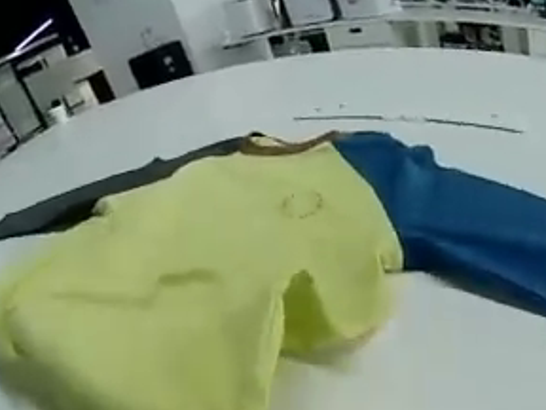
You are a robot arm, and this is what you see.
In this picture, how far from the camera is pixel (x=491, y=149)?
Roughly 34.5 centimeters from the viewpoint.

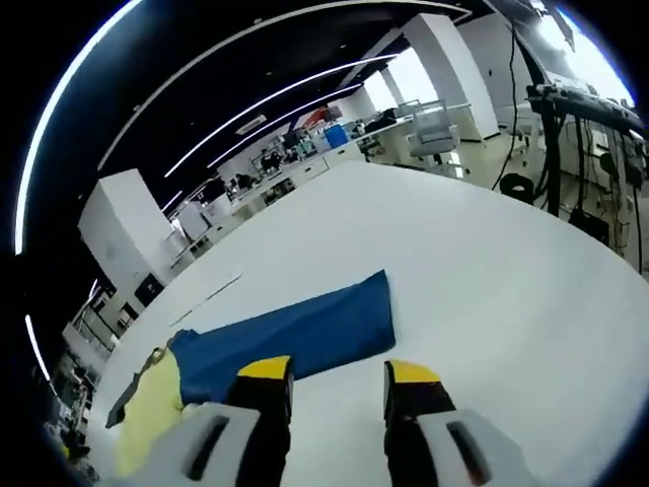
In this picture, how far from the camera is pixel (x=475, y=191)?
Roughly 26.3 centimeters from the viewpoint.

